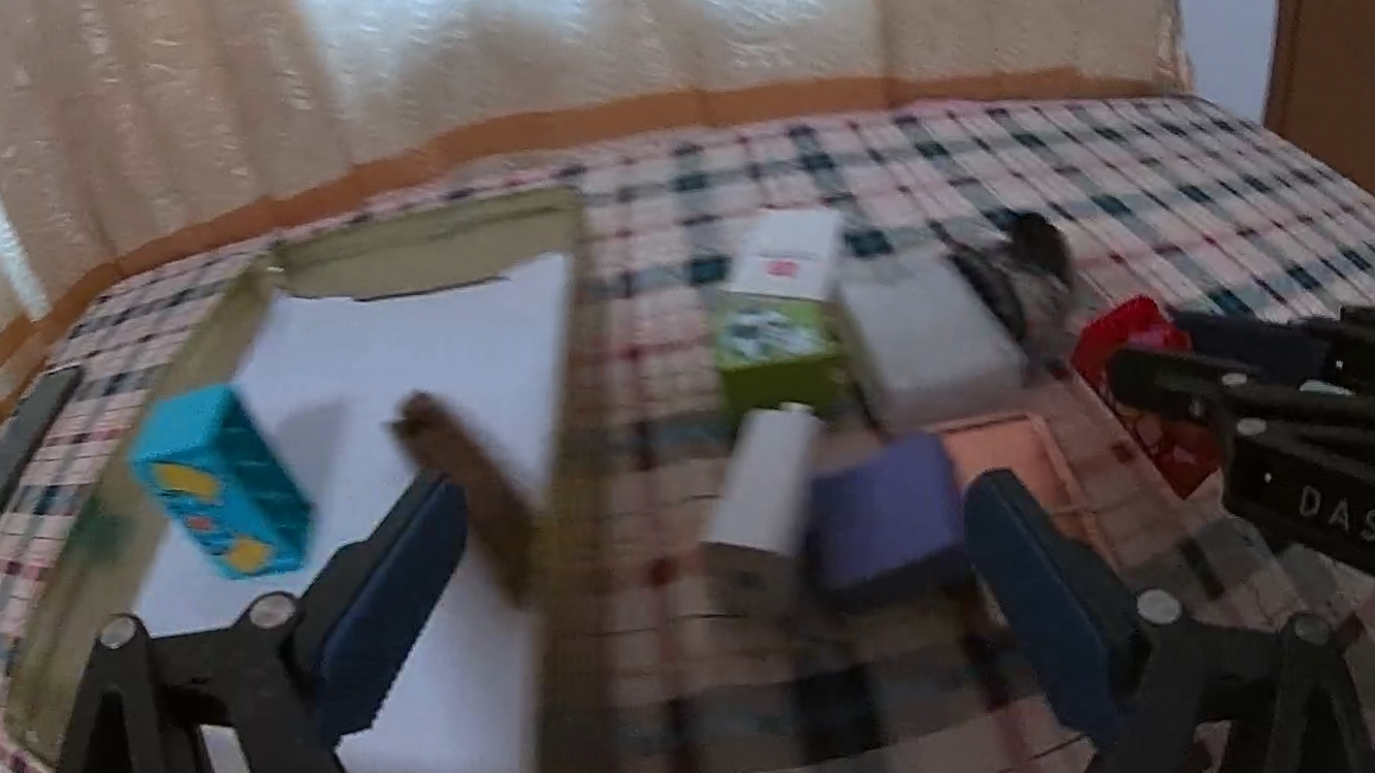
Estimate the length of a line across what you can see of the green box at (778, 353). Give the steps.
True span: about 4.2 cm
Edges: (714, 359), (839, 348)
Span in the image = sqrt((839 - 714)^2 + (359 - 348)^2) = 125 px
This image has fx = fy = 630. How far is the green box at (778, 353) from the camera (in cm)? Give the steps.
Distance from the camera = focal length * true span / span in the image = 630 * 4.2 / 125 = 21.2 cm
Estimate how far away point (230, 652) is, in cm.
5.1
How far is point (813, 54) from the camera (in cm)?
44.9
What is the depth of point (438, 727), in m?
0.129
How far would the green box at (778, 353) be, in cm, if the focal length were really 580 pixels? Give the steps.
Distance from the camera = focal length * true span / span in the image = 580 * 4.2 / 125 = 19.5 cm
